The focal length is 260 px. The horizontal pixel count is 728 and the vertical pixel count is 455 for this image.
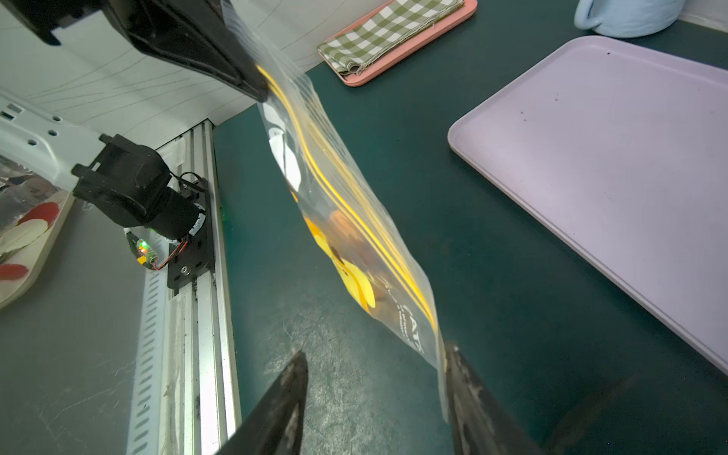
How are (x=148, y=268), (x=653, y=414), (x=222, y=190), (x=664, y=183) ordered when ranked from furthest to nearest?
1. (x=222, y=190)
2. (x=148, y=268)
3. (x=664, y=183)
4. (x=653, y=414)

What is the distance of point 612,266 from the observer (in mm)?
236

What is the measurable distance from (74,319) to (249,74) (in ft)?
1.757

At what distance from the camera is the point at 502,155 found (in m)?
0.332

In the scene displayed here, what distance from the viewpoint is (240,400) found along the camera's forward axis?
27.1cm

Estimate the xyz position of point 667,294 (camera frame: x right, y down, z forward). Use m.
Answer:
(0.248, 0.057, 0.215)

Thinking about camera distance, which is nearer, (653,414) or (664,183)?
(653,414)

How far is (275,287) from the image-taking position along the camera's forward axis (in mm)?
329

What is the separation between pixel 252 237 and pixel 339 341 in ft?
0.692

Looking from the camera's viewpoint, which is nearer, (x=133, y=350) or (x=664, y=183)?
(x=664, y=183)

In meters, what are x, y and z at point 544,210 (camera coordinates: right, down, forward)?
(0.188, -0.012, 0.280)

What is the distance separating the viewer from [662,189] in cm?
25.8

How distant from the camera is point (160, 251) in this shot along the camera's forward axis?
421mm

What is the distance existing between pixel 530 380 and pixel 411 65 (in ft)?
1.657

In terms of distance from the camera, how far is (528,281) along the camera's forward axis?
251 mm

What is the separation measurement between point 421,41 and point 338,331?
20.83 inches

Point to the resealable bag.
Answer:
(334, 177)

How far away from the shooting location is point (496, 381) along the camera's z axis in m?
0.219
